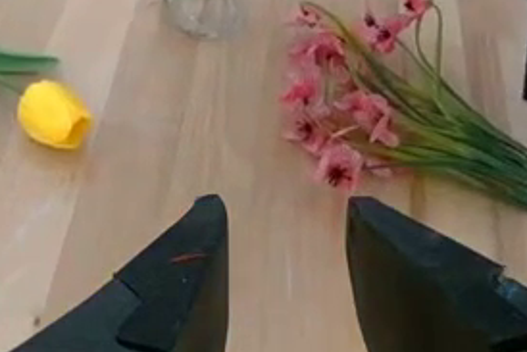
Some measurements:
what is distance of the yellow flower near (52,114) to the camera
The camera is 33.5cm from the yellow flower near (52,114).

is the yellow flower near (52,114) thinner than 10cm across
yep

